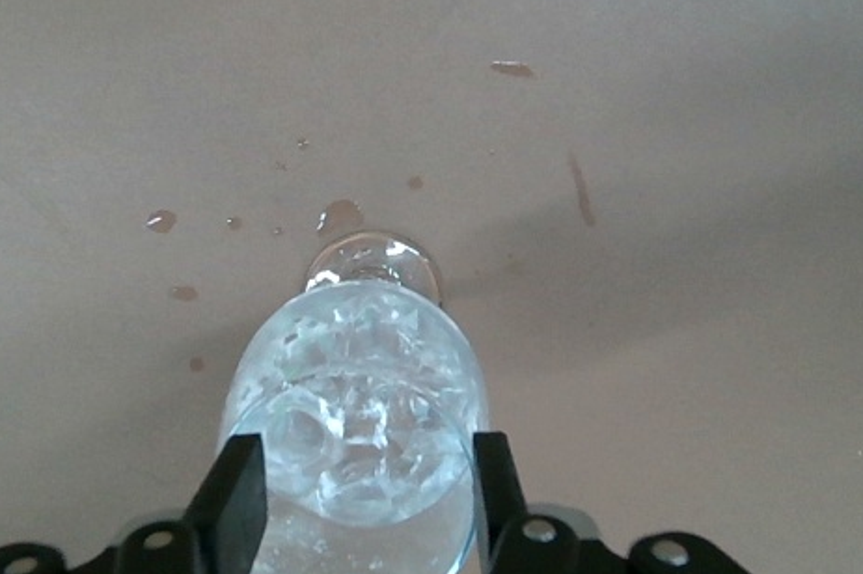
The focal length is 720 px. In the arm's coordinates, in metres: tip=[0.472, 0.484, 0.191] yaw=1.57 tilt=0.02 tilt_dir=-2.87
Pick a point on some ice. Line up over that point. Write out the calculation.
Ice: at (356, 437)
Going straight down, the gripper lands at: (368, 453)
Gap right in the picture: about -0.002 m
Gap up in the picture: about 0.005 m
Picture right, in the arm's axes = (cos(yaw), sin(yaw)) = (cos(1.57), sin(1.57)) = (0.001, 1.000)
Picture up, in the arm's axes = (-sin(yaw), cos(yaw)) = (-1.000, 0.001)
Move = gap right * picture right + gap up * picture up = -0.002 * (0.001, 1.000) + 0.005 * (-1.000, 0.001) = (-0.005, -0.002) m
Goal = tip + move = (0.472, 0.484) + (-0.005, -0.002) = (0.467, 0.482) m
Distance to move = sqrt((-0.005)^2 + (-0.002)^2) = 0.005 m
Lined up before the move (within 0.02 m)? 0.005 < 0.02, so yes
